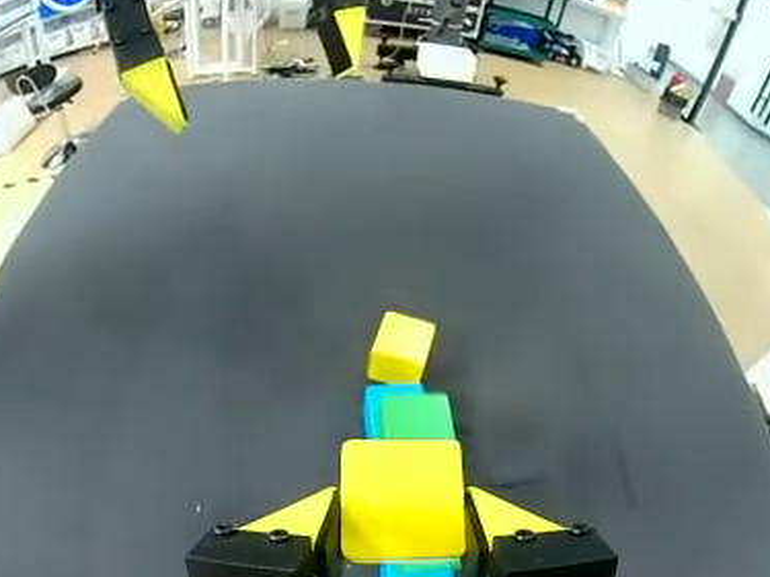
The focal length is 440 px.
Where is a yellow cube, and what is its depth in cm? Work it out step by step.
Pixel: (401, 485)
Endpoints: (339, 501), (463, 501)
Size in the image = 463 - 339 = 124 px
Real size ≈ 2.9 cm
Distance from the camera = focal length × real size / size in the image = 440 × 2.9 / 124 = 10.3 cm
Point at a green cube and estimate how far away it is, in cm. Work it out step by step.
Pixel: (411, 417)
Endpoints: (382, 415), (450, 415)
Size in the image = 450 - 382 = 68 px
Real size ≈ 2.9 cm
Distance from the camera = focal length × real size / size in the image = 440 × 2.9 / 68 = 18.8 cm
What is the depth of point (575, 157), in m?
0.486
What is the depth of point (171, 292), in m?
0.267
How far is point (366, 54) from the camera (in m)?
2.563
